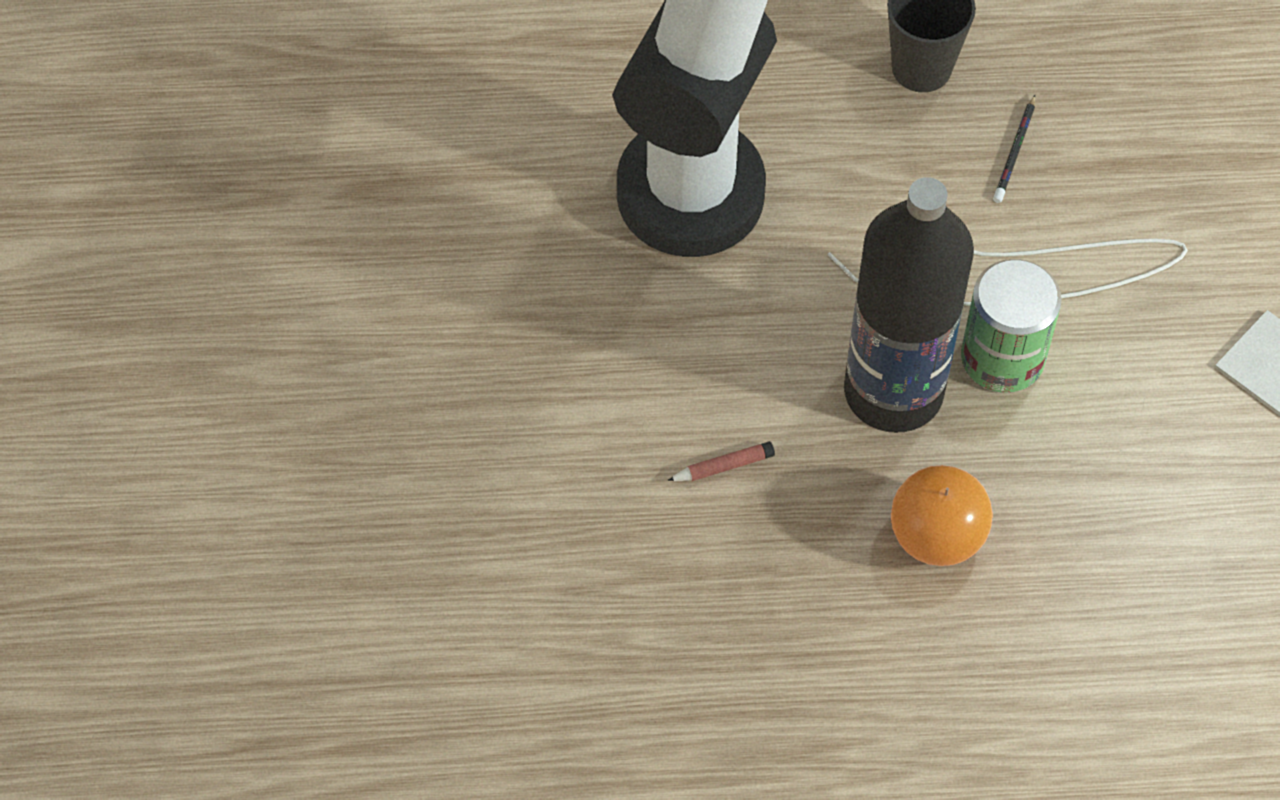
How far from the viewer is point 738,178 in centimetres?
246.1

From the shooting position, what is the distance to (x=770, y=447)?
2.355 metres

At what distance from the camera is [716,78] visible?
2.262m

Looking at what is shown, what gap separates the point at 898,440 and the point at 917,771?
0.303 meters

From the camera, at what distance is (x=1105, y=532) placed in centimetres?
233.3

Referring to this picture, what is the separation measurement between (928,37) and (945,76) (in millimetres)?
51

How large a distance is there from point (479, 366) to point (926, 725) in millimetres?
502

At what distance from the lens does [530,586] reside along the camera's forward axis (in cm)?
230.7

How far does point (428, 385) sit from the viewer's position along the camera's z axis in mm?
2399

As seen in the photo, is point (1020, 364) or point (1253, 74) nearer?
point (1020, 364)

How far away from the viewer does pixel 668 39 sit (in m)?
2.244

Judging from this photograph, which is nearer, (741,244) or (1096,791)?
(1096,791)

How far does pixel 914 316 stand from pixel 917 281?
45 mm

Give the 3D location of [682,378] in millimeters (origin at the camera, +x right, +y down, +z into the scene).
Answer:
(37, -19, 2403)

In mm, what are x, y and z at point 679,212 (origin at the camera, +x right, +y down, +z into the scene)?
(35, -166, 2444)

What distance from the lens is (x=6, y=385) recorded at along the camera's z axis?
94.40 inches

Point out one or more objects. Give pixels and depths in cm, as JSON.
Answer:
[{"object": "marker", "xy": [725, 462], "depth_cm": 234.9}, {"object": "cup", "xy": [927, 40], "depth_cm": 246.1}]

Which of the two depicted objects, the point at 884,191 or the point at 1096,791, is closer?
the point at 1096,791
